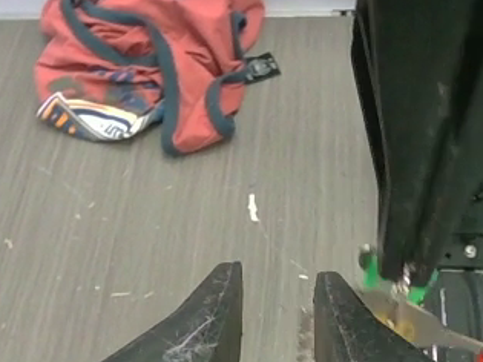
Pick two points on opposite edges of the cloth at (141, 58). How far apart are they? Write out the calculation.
Real size ≈ 22.9 cm
Opposite edges: (48, 42), (245, 77)
Size in pixels = sqrt((245 - 48)^2 + (77 - 42)^2) = 200 px
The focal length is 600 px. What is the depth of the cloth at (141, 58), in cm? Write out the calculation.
Distance = focal length * real size / size in pixels = 600 * 22.9 / 200 = 68.7 cm
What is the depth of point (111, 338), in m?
0.096
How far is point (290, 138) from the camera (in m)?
0.640
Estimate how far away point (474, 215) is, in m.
0.564
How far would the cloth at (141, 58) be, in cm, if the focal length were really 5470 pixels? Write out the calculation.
Distance = focal length * real size / size in pixels = 5470 * 22.9 / 200 = 626.3 cm
